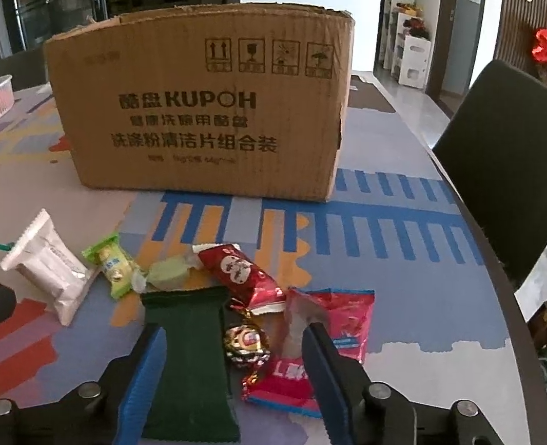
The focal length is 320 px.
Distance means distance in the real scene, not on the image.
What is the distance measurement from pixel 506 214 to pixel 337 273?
1.750ft

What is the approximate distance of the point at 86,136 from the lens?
0.227 m

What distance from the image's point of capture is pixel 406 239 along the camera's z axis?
0.789 ft

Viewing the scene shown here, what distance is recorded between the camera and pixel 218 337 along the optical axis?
16.0 centimetres

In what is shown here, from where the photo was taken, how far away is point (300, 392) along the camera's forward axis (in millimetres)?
138

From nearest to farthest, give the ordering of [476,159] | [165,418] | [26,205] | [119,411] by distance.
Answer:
1. [119,411]
2. [165,418]
3. [26,205]
4. [476,159]

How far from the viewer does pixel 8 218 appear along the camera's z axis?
23.7 centimetres

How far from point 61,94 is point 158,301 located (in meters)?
0.185

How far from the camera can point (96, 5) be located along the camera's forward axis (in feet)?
3.826

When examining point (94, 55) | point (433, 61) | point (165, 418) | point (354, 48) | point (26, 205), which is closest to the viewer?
point (165, 418)

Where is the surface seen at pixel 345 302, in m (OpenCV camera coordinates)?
(0.043, 0.046, 0.178)

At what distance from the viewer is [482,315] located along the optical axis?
188 millimetres

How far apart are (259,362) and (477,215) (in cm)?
65.5

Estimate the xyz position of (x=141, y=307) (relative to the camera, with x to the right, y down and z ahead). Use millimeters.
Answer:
(-83, 53, 182)

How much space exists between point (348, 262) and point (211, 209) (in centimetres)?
11.6

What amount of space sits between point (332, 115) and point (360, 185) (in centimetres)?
10.2

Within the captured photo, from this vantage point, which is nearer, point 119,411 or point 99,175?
point 119,411

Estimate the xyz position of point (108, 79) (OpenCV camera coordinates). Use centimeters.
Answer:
(-11.7, -10.8, 19.2)

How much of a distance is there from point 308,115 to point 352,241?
9.8 centimetres

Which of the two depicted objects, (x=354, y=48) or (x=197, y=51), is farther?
(x=354, y=48)

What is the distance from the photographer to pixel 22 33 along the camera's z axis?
3.967 ft

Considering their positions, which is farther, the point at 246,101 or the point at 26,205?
the point at 26,205

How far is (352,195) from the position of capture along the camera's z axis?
27.9cm
